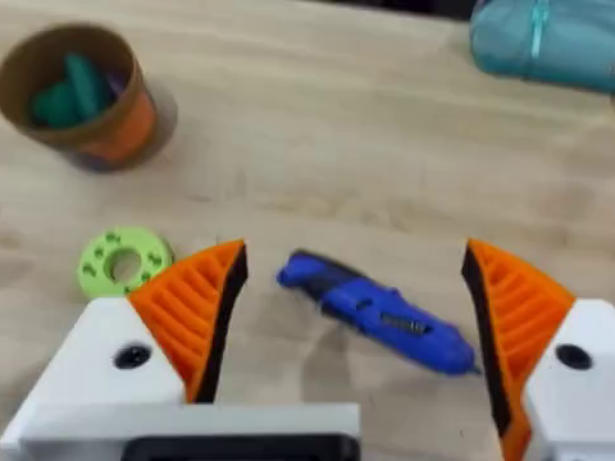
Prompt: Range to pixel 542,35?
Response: Depth: 20.6 inches.

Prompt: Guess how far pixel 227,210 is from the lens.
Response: About 21.1 inches.

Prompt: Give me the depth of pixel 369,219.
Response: The camera is 20.6 inches from pixel 369,219.

